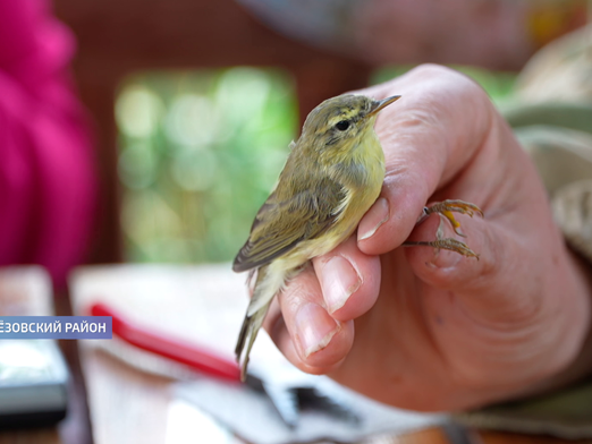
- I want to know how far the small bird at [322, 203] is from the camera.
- 0.37 meters
